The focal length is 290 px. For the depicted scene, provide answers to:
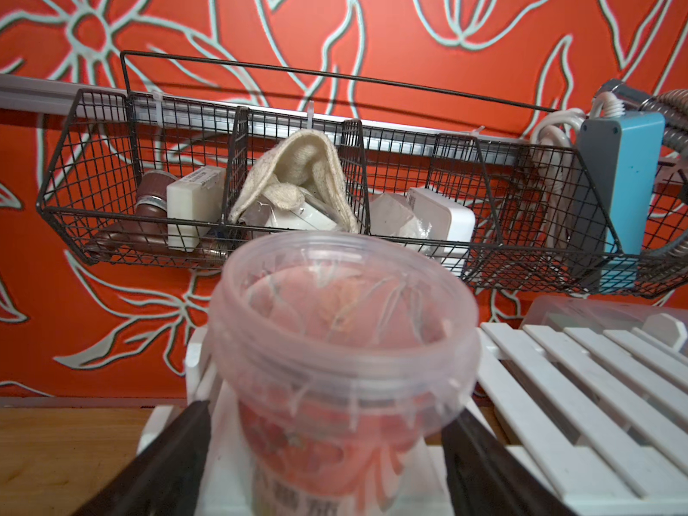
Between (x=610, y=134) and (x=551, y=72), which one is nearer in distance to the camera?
(x=610, y=134)

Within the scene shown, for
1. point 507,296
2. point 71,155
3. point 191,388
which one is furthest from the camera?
point 507,296

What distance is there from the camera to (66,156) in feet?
1.02

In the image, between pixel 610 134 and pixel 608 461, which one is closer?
pixel 608 461

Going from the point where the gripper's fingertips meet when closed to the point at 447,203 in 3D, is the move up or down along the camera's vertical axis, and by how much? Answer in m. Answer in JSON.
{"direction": "up", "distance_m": 0.097}

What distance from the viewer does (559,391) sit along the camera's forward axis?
158 millimetres

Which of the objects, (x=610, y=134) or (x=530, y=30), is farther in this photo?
(x=530, y=30)

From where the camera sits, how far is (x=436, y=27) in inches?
12.90

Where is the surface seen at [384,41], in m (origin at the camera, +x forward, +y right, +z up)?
(0.324, 0.045, 0.229)

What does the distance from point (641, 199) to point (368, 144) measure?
25.0 centimetres

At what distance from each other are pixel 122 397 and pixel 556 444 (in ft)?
1.84

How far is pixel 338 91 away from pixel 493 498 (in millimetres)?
355

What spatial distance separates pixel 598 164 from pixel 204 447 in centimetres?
36.2

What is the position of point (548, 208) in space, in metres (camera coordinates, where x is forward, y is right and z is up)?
(0.360, 0.239, 0.056)

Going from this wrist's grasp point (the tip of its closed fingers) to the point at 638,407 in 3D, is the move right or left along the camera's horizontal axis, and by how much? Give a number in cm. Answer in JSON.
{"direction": "right", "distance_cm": 15.3}

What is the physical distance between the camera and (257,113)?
29.6 centimetres

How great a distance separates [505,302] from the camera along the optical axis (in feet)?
1.62

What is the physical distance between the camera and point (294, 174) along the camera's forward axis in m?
0.26

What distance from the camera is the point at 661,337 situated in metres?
0.21

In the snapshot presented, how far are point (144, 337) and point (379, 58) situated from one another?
480 mm

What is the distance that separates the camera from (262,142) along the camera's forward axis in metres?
0.32

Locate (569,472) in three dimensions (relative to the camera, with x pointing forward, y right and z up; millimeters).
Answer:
(120, 85, -77)

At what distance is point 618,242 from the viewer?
265mm

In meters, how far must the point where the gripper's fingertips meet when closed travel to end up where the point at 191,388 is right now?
0.06

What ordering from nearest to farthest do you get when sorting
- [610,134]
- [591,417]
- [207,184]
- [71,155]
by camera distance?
[591,417], [207,184], [610,134], [71,155]

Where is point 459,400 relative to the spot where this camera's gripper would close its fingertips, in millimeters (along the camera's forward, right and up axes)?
(-22, 35, 15)

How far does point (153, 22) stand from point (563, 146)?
0.44m
